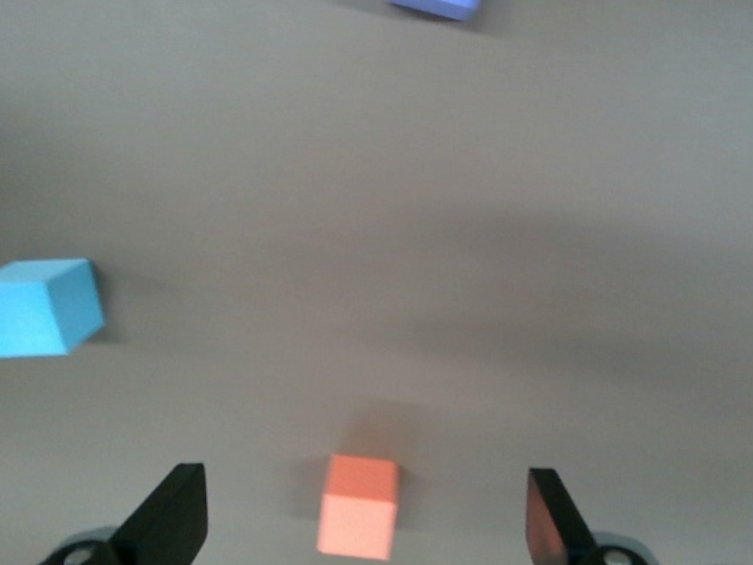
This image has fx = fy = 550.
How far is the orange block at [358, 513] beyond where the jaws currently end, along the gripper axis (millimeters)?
~290 mm
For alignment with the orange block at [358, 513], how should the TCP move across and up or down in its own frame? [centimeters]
2.9 cm left, 17.8 cm down
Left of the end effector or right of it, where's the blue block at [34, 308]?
Left
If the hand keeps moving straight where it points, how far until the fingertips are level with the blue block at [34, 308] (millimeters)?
~251 mm
